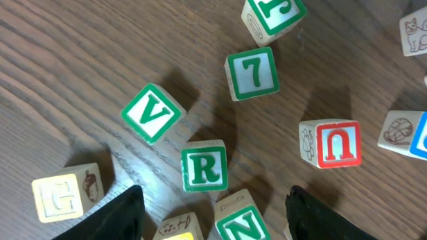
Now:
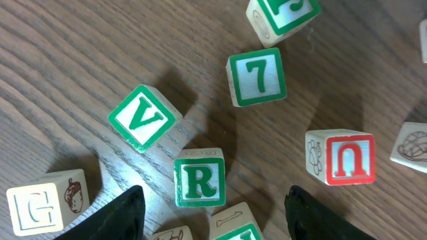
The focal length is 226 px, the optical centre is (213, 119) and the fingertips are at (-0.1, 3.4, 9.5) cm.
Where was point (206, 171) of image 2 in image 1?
[210, 159]
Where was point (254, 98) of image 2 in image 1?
[250, 92]
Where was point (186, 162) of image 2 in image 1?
[192, 151]
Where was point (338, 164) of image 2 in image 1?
[328, 149]
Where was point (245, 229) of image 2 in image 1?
[247, 210]
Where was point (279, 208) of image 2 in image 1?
[277, 193]
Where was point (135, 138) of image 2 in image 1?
[145, 131]
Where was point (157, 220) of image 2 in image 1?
[166, 208]
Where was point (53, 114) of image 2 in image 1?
[69, 113]
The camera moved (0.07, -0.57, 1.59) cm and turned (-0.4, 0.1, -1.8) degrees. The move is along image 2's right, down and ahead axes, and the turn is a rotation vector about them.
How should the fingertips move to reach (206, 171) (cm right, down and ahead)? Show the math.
Same point in image 1: (210, 159)
Lens distortion: small
Without the rotation = (210, 159) rotated by (0.4, -0.1, 1.8) degrees = (208, 157)
Parallax in y = 157 − 171 = -14 px
Pixels from centre = 157 − 119 = 38 px
Depth = (focal length × move down − pixels from centre × move ahead) / parallax = (226 × (-0.57) − 38 × 1.59) / (-14) = (-128.82 − 60.42) / (-14) = -189.24 / (-14) = 13.5 cm
Right of the camera = (x − centre x) × depth / focal length = (206 − 213) × 13.5 / 226 = -0.4 cm
Down from the camera = (y − centre y) × depth / focal length = (171 − 119) × 13.5 / 226 = 3.1 cm
Offset = (right, down, depth) − fingertips = (-0.4, 3.1, 13.5) − (-0.1, 3.4, 9.5) = (-0.3, -0.3, 4.0) cm
Would closing now pinch that exact spot? no
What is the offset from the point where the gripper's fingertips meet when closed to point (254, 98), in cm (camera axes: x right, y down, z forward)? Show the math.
Same point in image 1: (250, 92)
Lens distortion: small
Without the rotation = (250, 92) rotated by (0.4, -0.1, 1.8) degrees = (250, 92)
Parallax in y = 92 − 98 = -6 px, too small to triangulate
Depth by eye ≈ 13.1 cm
Right of the camera = (x − centre x) × depth / focal length = (254 − 213) × 13.1 / 226 = 2.4 cm
Down from the camera = (y − centre y) × depth / focal length = (98 − 119) × 13.1 / 226 = -1.2 cm
Offset = (right, down, depth) − fingertips = (2.4, -1.2, 13.1) − (-0.1, 3.4, 9.5) = (2.5, -4.6, 3.6) cm
Would closing now pinch that exact spot? no
